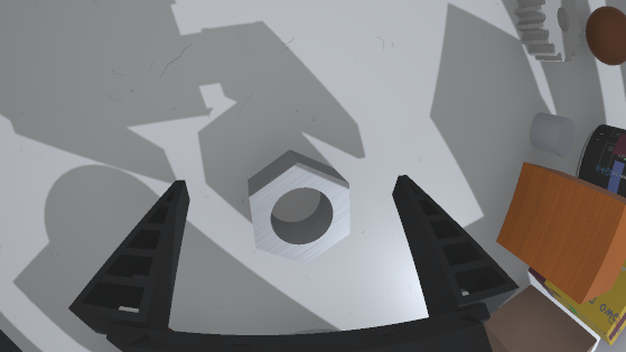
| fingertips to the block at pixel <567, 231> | 15.0 cm |
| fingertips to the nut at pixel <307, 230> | 2.1 cm |
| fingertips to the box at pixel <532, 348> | 21.1 cm |
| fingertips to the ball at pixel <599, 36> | 22.9 cm |
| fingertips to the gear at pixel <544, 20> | 15.8 cm |
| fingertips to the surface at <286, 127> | 2.6 cm |
